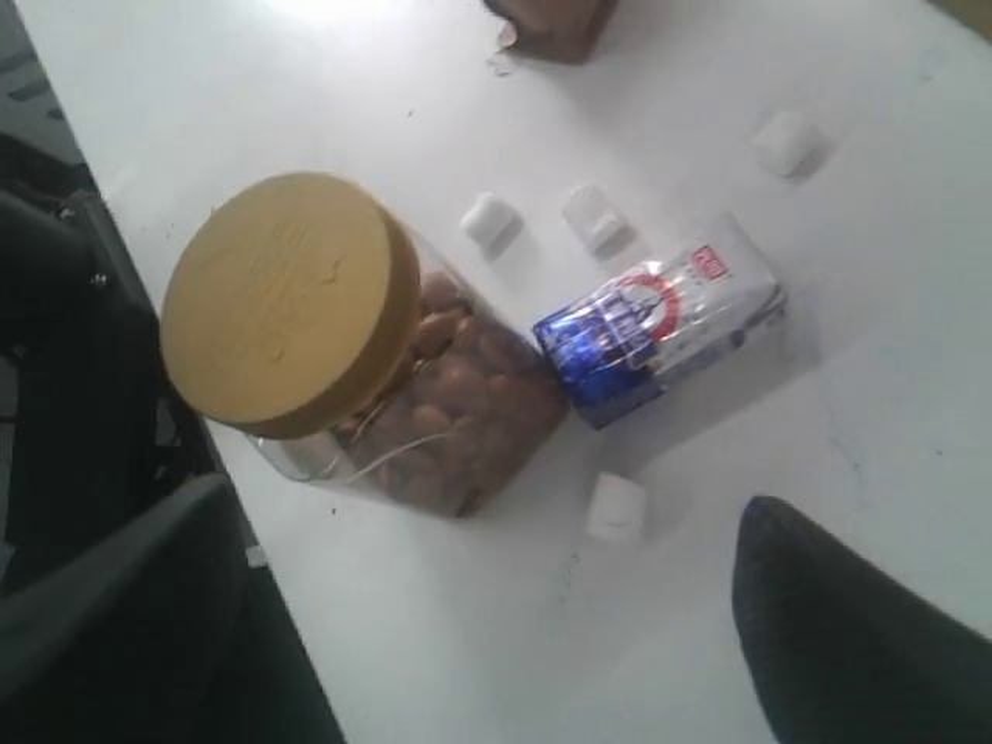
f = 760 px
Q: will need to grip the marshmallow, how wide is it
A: A gripper closing on the marshmallow needs an opening of about 2.5 centimetres.
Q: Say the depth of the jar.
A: Looking through the camera, the jar is about 24.5 centimetres away.
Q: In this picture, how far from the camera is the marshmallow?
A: From the look of it, the marshmallow is 33.0 centimetres from the camera.
